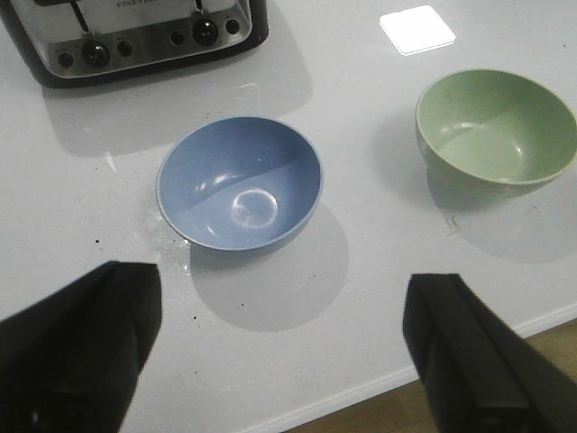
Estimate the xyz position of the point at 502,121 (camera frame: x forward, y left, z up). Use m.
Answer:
(0.432, -0.207, 0.073)

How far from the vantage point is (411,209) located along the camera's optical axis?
15.67 inches

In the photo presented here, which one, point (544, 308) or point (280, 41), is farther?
point (280, 41)

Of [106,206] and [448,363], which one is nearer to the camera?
[448,363]

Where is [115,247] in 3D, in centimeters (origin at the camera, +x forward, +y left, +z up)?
(38.8, 15.1, -4.5)

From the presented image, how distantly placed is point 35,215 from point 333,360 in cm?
29.6

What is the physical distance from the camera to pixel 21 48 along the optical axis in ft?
1.464

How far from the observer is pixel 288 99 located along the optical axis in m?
0.484

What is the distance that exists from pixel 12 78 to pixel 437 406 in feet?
1.919

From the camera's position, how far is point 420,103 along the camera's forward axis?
386 millimetres

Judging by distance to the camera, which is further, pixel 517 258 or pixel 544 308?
pixel 517 258

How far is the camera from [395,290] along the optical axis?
0.357 m

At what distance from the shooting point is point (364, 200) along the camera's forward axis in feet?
1.330

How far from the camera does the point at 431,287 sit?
0.328ft

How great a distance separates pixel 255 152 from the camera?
16.13 inches

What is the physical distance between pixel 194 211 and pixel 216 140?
6.7 centimetres

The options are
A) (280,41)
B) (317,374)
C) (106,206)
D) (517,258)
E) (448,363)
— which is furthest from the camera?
(280,41)

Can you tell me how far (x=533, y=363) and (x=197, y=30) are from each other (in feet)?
1.536

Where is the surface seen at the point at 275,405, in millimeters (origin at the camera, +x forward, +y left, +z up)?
(312, 10, -147)

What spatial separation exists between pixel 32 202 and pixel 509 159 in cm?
45.0

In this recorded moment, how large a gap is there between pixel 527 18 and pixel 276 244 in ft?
1.480

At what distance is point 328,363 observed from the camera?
1.072 ft

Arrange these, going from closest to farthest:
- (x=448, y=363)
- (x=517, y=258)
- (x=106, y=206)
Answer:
(x=448, y=363), (x=517, y=258), (x=106, y=206)
